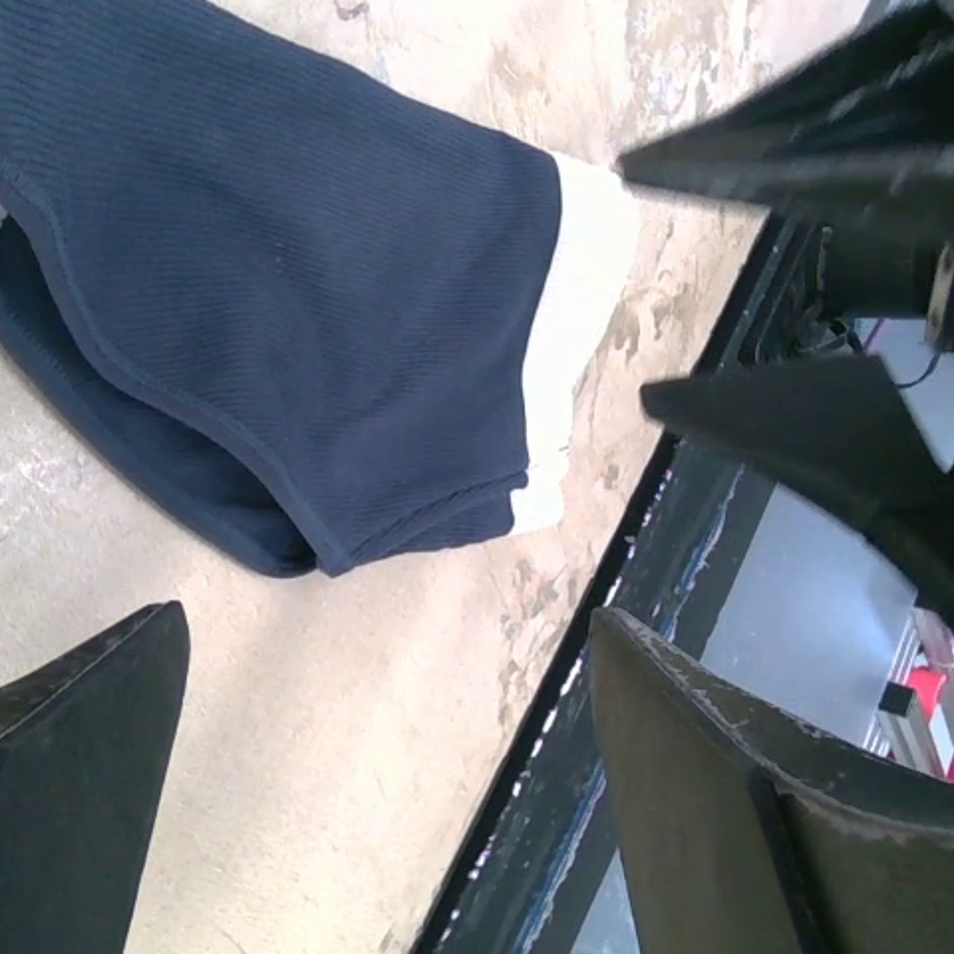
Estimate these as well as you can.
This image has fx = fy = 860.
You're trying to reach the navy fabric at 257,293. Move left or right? left
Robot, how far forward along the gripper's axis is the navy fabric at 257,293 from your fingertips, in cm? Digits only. 11.5
